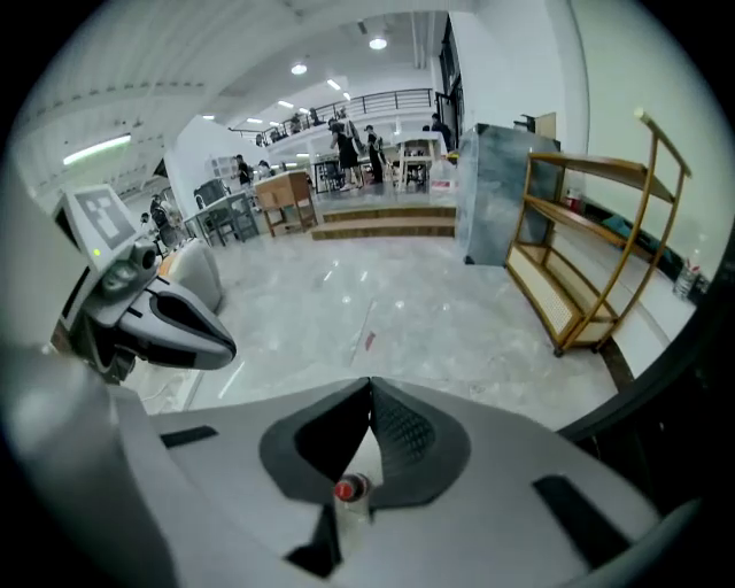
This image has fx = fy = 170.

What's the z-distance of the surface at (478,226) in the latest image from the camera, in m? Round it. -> 0.90 metres
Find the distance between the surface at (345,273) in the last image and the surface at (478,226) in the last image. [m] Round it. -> 0.88 metres
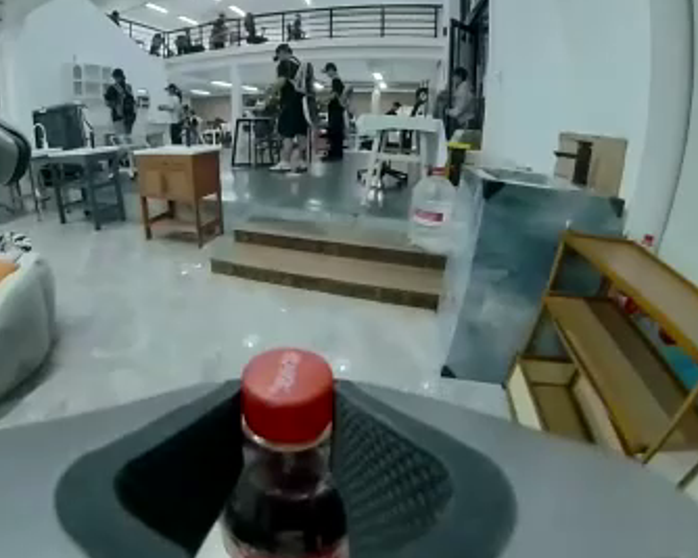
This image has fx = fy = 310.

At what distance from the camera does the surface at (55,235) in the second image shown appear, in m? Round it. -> 2.22 metres
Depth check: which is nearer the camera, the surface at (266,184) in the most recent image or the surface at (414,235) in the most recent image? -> The surface at (414,235) in the most recent image
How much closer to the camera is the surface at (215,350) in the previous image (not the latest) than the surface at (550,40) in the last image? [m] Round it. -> 1.30 metres
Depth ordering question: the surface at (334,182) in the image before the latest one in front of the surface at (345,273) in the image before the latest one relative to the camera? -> No
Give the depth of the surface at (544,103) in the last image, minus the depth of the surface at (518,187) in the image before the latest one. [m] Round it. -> 0.93 metres
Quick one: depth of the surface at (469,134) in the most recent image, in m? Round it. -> 3.34 metres
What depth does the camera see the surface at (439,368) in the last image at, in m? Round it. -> 1.39 metres
